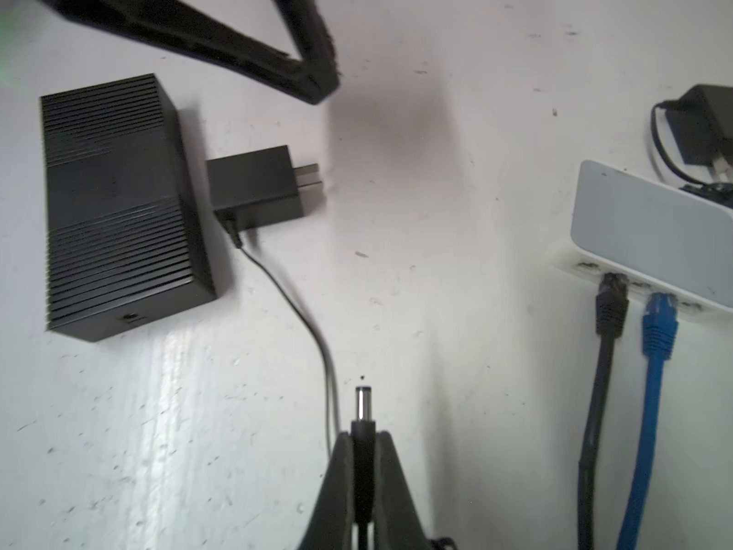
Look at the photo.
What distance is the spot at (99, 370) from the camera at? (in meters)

0.159 metres.

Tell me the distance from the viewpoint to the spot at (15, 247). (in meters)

0.177 metres.

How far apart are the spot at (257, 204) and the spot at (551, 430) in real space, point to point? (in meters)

0.195 metres.

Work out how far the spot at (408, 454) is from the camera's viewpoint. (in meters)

0.157 metres.

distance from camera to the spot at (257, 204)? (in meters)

0.170 metres.

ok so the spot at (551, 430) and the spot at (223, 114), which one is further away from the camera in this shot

The spot at (223, 114).

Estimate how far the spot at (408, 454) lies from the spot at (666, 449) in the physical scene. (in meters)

0.139 metres.

